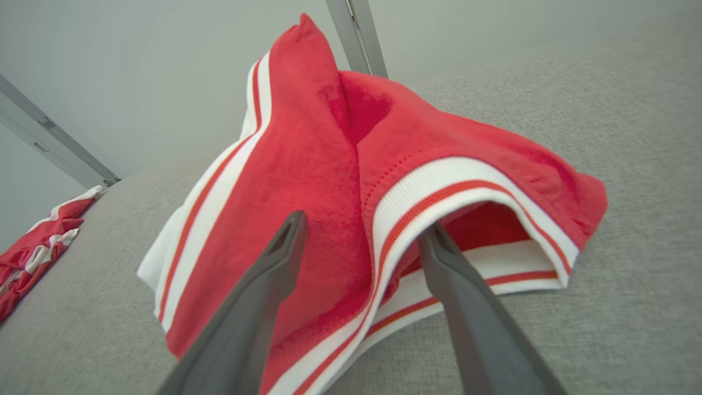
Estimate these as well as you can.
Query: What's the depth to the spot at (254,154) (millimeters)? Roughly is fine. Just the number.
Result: 119
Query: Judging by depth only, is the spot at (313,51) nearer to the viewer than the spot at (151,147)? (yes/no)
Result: Yes
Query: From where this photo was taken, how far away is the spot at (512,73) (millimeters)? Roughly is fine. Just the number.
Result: 261
